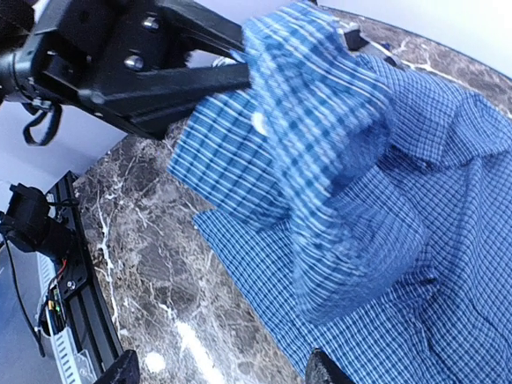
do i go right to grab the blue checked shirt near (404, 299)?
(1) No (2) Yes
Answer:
2
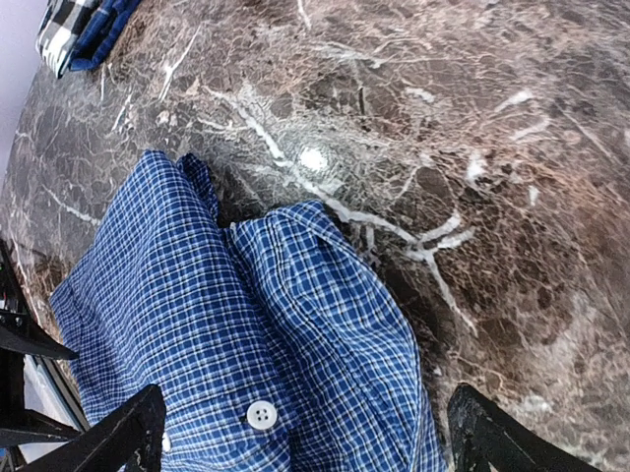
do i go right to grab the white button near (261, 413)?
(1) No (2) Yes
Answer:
1
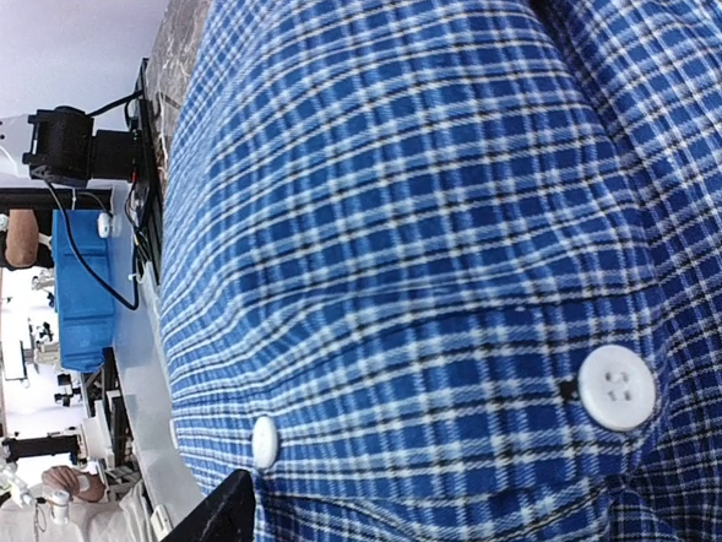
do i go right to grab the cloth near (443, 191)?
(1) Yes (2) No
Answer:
1
